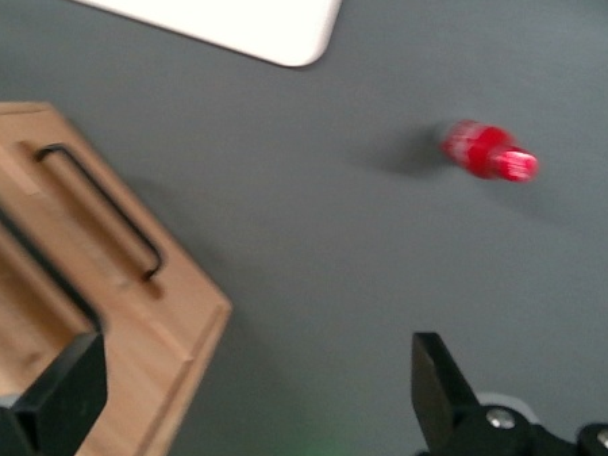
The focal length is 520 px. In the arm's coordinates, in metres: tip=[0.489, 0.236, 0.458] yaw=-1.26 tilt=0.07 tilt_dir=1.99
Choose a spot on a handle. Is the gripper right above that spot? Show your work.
Handle: at (58, 148)
Where the gripper would land: (308, 152)
Gap right in the image ≈ -0.249 m
Gap up in the image ≈ 0.022 m
Image right, in the arm's axes = (cos(yaw), sin(yaw)) = (cos(-1.26), sin(-1.26)) = (0.306, -0.952)
Image up, in the arm's axes = (-sin(yaw), cos(yaw)) = (0.952, 0.306)
Move = gap right × image right + gap up × image up = -0.249 × (0.306, -0.952) + 0.022 × (0.952, 0.306) = (-0.055, 0.244) m
Goal = tip + move = (0.489, 0.236) + (-0.055, 0.244) = (0.434, 0.480) m
Distance to move = √((-0.055)² + 0.244²) = 0.250 m
Lined up (within 0.02 m)? 0.250 ≥ 0.02, so no
